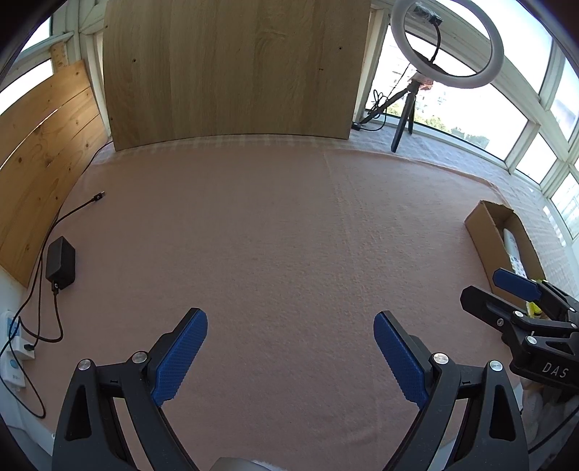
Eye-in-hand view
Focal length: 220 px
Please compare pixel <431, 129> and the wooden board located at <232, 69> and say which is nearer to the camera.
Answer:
The wooden board located at <232, 69>
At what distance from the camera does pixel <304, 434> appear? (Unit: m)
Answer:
0.157 m
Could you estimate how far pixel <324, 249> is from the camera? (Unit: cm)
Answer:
27.7 cm
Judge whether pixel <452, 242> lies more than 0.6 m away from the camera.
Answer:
No
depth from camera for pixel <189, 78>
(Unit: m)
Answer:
0.306 m
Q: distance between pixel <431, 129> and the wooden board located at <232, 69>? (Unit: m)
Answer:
0.650 m
